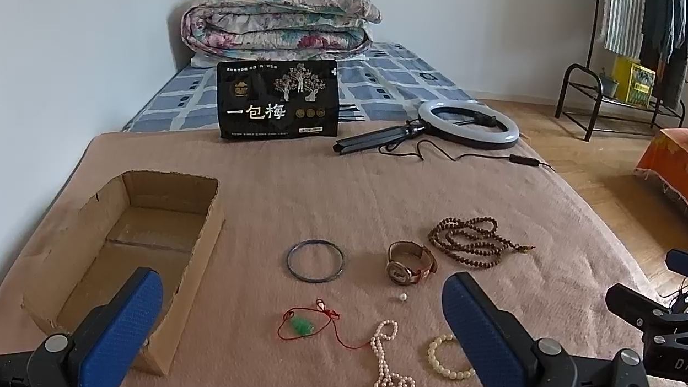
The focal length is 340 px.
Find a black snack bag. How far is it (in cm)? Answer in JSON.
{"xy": [265, 100], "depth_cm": 63.8}
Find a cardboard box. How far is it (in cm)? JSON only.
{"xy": [161, 222], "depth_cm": 44.8}
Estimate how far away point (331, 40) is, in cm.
121.4
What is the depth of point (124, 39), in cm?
77.8
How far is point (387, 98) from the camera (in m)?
0.907
